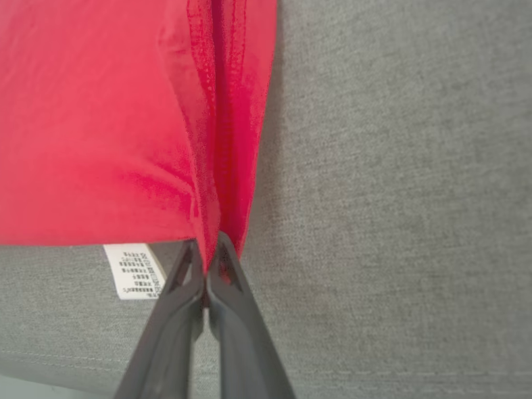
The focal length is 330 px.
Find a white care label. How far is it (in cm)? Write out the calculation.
Location: (138, 272)
Edge pixels: (129, 243), (145, 299)
Span in pixels = √((145 - 129)² + (299 - 243)²) = 58 px
Real span ≈ 3.0 cm
Distance from the camera = focal length × real span / span in pixels = 330 × 3.0 / 58 = 17.1 cm
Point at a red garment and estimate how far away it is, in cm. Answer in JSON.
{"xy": [78, 138], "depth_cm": 17.8}
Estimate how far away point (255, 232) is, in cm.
13.5
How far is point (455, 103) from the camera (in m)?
0.10
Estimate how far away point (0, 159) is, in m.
0.21
